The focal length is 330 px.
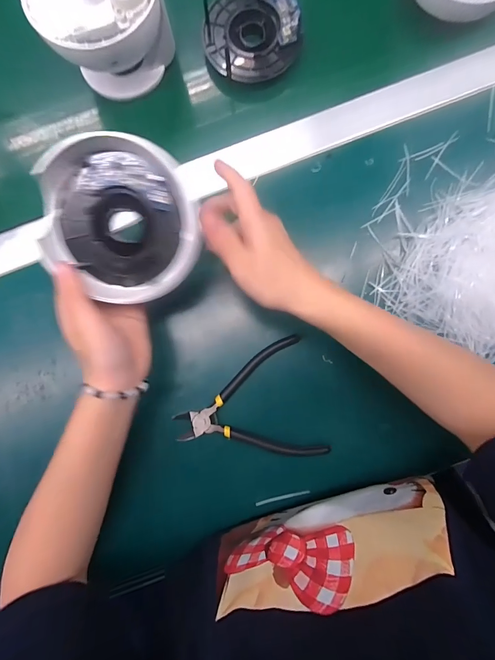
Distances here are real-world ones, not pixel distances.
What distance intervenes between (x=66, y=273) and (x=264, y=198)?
21.0cm

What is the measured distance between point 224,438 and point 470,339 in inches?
10.55

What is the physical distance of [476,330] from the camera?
33.6 centimetres

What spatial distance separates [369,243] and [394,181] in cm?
7.2

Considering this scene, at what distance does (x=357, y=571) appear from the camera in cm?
21.7

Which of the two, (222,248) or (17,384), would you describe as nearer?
(222,248)

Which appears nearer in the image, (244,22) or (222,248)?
(222,248)

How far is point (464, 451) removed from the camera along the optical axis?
0.305 m

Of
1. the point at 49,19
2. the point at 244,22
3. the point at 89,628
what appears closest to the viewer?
the point at 89,628

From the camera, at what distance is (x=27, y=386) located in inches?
13.49

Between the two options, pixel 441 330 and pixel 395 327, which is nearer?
pixel 395 327

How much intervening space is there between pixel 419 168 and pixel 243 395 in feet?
0.983

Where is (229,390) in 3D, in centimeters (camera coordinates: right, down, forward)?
(-1.9, 6.1, 33.5)

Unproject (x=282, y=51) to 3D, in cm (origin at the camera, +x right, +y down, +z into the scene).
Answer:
(3.6, -28.7, 34.3)

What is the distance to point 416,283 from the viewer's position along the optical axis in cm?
34.0

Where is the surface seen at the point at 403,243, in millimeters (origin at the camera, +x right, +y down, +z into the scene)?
(162, -90, 345)

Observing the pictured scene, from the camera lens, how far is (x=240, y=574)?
9.12 inches

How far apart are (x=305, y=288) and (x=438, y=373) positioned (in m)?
0.130

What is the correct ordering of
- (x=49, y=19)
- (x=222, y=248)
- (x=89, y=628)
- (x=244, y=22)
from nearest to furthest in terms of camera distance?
(x=222, y=248), (x=89, y=628), (x=49, y=19), (x=244, y=22)

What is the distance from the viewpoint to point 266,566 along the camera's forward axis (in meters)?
0.230

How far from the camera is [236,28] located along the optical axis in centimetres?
34.8

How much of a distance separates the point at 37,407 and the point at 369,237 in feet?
1.271

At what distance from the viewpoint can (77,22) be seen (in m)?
0.295
